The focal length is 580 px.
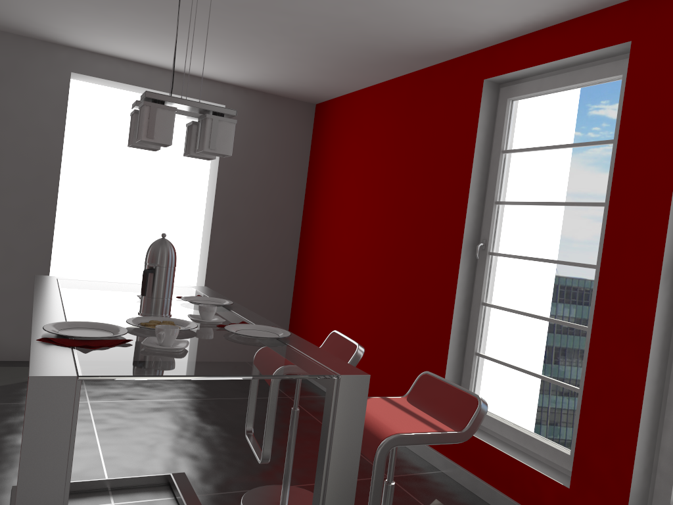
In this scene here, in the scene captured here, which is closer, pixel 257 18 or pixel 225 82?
pixel 257 18

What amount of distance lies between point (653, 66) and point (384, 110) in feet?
7.47

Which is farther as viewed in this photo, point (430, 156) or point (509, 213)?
point (430, 156)

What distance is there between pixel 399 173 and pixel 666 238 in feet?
7.01

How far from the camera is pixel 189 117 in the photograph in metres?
2.11

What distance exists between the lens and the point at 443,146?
3.86 m

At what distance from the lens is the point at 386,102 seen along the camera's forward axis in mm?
4574

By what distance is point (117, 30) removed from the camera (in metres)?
4.16

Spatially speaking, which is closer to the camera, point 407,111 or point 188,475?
point 188,475

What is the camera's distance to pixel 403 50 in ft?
12.6

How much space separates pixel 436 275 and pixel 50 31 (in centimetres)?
340

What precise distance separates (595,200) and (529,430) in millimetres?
1269

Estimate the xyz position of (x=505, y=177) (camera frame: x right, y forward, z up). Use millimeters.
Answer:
(1013, 3501, 448)

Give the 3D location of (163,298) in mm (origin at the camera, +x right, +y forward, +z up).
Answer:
(-588, 1979, -155)

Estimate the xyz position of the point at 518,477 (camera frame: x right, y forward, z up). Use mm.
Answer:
(947, 3027, -1166)

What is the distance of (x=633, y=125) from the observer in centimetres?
263

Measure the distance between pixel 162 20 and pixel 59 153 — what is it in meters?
1.65

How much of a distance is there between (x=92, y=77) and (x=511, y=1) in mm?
3521

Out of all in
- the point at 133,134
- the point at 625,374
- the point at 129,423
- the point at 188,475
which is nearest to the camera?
the point at 133,134

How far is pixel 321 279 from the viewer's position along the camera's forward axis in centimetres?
530

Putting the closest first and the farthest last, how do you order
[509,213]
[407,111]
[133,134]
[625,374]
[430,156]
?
[133,134], [625,374], [509,213], [430,156], [407,111]

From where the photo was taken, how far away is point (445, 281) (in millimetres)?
3714

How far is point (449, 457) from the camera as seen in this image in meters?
3.52
